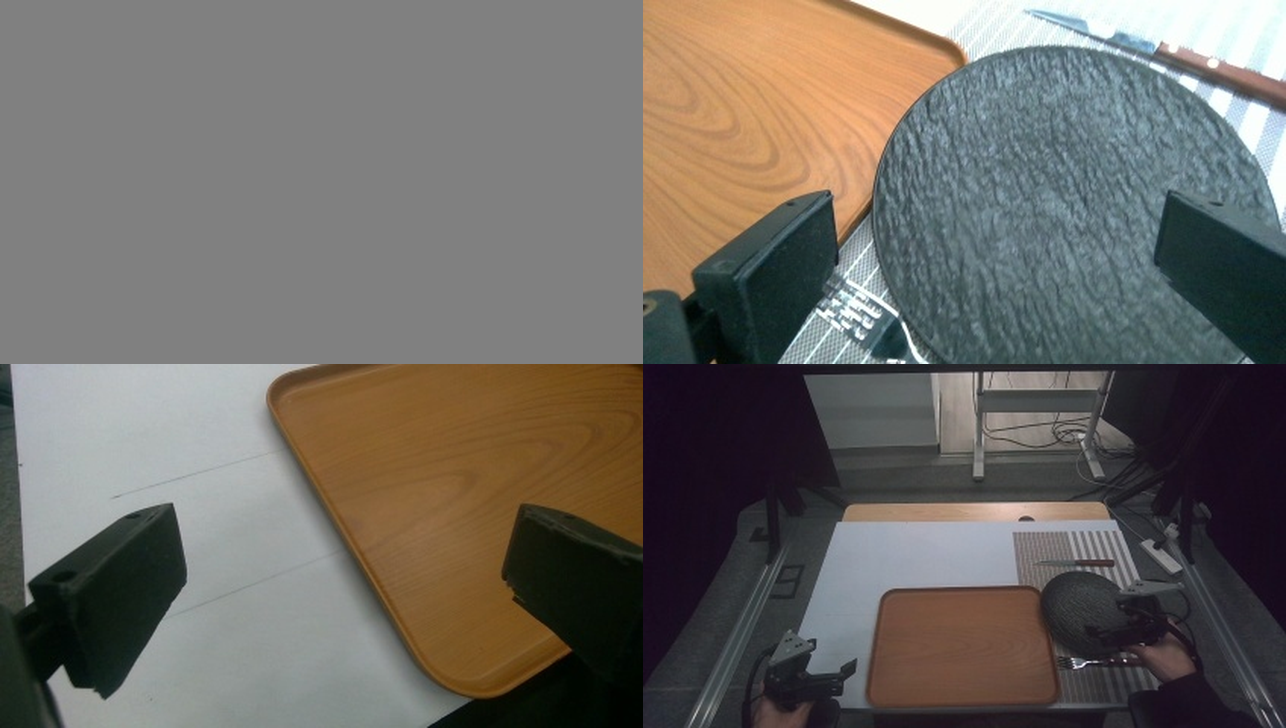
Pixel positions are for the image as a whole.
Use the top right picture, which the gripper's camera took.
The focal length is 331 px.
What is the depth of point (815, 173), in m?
0.216
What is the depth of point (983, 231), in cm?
18.0
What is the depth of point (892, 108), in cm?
23.6
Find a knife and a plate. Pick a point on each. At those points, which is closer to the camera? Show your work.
Knife: pixel (1175, 52), depth ≈ 23.1 cm
Plate: pixel (1068, 188), depth ≈ 19.0 cm
Compare the depths: 19.0 < 23.1
Closer: plate
